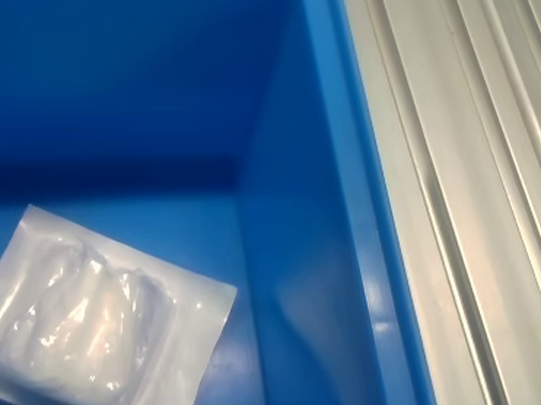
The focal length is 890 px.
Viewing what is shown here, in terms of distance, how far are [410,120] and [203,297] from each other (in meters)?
0.14

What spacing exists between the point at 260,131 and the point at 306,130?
0.06 m

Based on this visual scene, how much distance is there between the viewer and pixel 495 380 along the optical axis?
1.193 ft

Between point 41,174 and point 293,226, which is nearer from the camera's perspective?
point 293,226

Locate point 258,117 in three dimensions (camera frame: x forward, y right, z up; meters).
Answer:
(0.331, -0.004, 0.032)

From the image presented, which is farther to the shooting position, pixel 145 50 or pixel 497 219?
pixel 497 219

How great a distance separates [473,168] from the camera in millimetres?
407

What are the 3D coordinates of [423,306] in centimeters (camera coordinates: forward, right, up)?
(37.0, 6.3, -4.3)

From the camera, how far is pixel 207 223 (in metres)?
0.36

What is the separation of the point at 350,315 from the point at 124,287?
9.8cm

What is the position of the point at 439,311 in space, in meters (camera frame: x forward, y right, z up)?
(0.372, 0.069, -0.044)

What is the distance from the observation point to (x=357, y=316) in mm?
239

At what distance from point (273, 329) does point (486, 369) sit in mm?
96

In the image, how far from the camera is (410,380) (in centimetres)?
22.8

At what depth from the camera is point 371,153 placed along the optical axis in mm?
250

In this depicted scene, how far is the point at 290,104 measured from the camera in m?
0.29

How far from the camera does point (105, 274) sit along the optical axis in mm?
313

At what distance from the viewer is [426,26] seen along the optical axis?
0.44 m

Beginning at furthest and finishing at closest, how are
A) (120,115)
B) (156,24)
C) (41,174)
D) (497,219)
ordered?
(497,219), (41,174), (120,115), (156,24)

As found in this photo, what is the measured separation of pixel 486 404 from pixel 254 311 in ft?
0.32

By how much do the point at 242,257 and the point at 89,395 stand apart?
8.9cm

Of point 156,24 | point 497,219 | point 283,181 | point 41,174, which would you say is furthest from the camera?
point 497,219
